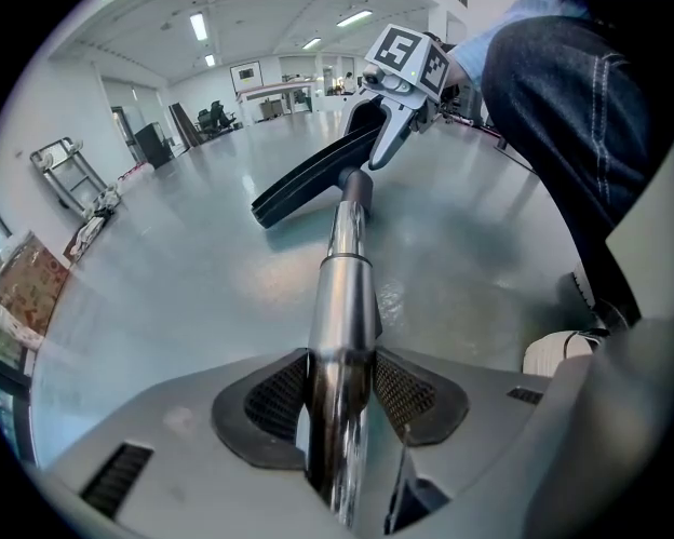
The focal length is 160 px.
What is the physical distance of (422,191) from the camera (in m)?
0.246

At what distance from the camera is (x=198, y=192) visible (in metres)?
0.309

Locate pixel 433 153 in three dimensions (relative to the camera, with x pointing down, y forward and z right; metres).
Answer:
(-0.337, 0.374, 0.281)

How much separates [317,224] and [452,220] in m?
0.196

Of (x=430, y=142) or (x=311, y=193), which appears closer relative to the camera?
(x=311, y=193)

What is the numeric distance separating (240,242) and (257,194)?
0.386 ft

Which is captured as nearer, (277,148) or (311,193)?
(311,193)

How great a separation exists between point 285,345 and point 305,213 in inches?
6.90

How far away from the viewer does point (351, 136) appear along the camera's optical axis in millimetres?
196

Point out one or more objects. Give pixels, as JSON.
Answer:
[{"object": "vacuum wand", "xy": [342, 308]}]

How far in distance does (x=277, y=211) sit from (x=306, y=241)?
58 millimetres

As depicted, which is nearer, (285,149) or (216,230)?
(216,230)

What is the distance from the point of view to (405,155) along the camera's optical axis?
1.172 ft

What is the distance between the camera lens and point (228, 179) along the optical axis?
325 mm

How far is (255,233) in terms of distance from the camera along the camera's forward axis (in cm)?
20.8

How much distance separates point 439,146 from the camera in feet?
1.381

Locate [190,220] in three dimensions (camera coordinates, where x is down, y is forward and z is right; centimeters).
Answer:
(-8.9, 23.6, -27.0)

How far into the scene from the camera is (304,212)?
22.9 centimetres
